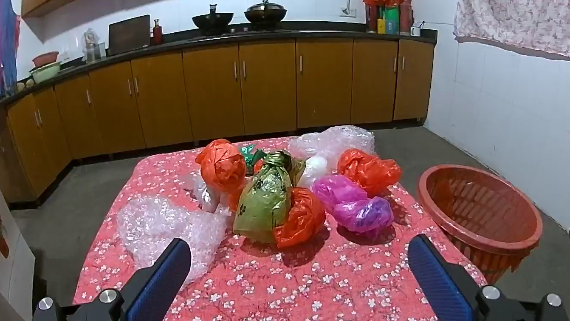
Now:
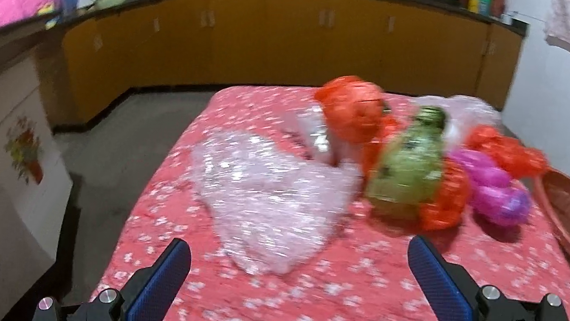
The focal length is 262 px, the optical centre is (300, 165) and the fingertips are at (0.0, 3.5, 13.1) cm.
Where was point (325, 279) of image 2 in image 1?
[210, 292]
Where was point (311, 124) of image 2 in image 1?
[197, 182]
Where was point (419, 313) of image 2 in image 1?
[281, 309]
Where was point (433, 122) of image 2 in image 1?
[276, 164]
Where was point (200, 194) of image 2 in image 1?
[125, 246]
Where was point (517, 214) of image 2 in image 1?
[373, 220]
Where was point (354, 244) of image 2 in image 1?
[230, 266]
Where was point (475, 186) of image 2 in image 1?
[332, 205]
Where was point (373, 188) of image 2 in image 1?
[236, 223]
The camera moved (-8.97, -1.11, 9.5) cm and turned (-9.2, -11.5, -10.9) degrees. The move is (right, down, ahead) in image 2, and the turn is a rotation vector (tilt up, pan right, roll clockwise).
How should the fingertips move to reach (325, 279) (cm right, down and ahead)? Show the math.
Same point in image 1: (210, 292)
Lens distortion: too large to triangulate
Depth by eye ≈ 20.3 cm
Right of the camera ≈ 2.2 cm
Down from the camera ≈ 9.5 cm
From the fingertips = (right, down, depth) - fingertips = (2.2, 9.5, 20.3) - (0.0, 3.5, 13.1) = (2.2, 6.0, 7.2) cm
If I closed now, would that point be between the fingertips? no
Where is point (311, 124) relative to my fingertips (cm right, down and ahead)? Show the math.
Same point in image 1: (197, 182)
Lens distortion: too large to triangulate
Depth by eye ≈ 32.1 cm
Right of the camera = (x - centre x) * depth / focal length = (311 - 300) * 32.1 / 262 = 1.3 cm
Down from the camera = (y - centre y) * depth / focal length = (124 - 165) * 32.1 / 262 = -5.0 cm
From the fingertips = (right, down, depth) - fingertips = (1.3, -5.0, 32.1) - (0.0, 3.5, 13.1) = (1.3, -8.5, 19.0) cm
If I closed now, would that point be between the fingertips? no
